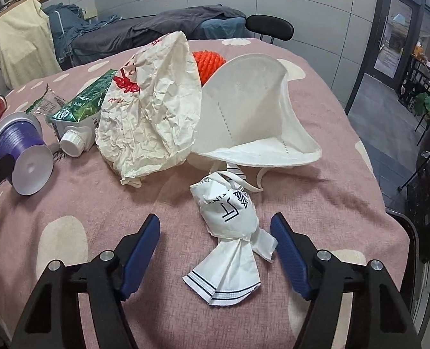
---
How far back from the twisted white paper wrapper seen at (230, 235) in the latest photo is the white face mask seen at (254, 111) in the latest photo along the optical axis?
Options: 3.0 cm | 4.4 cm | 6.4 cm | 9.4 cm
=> 6.4 cm
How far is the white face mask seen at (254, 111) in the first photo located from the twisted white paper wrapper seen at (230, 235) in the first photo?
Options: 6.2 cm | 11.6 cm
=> 11.6 cm
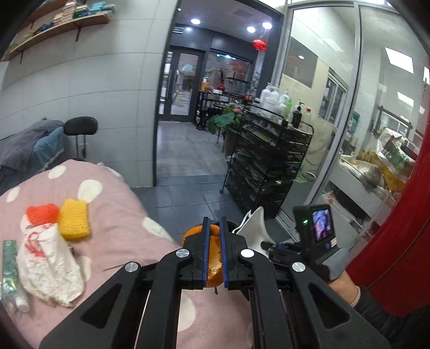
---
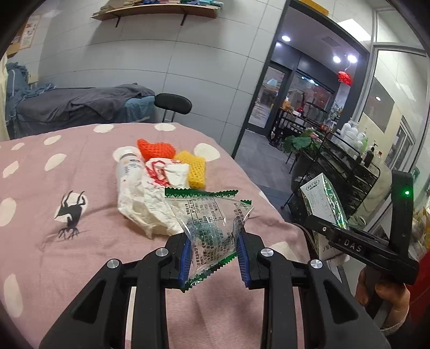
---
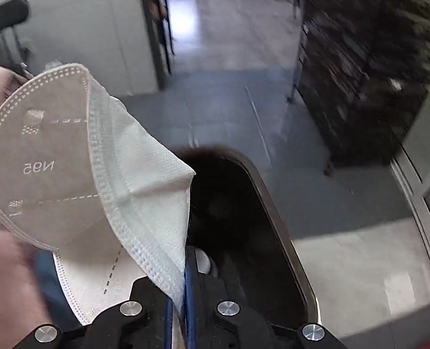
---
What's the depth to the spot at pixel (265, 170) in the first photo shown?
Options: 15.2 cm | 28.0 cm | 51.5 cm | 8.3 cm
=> 15.2 cm
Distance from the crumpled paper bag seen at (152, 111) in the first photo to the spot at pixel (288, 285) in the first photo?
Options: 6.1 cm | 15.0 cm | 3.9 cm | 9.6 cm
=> 15.0 cm
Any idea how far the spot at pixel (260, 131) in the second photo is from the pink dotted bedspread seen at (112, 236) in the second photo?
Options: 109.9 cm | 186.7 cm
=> 109.9 cm
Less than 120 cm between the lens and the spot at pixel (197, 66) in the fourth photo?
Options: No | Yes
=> No
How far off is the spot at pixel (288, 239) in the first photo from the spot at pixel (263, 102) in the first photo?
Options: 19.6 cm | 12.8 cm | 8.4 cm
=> 12.8 cm
